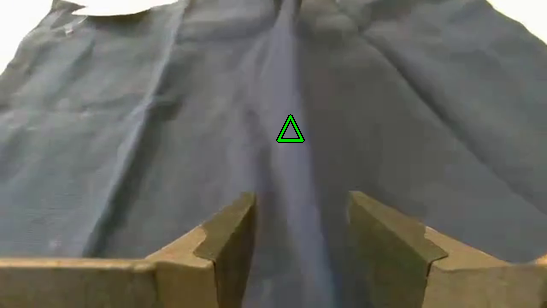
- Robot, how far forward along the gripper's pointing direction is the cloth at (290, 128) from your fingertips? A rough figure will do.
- approximately 3 inches
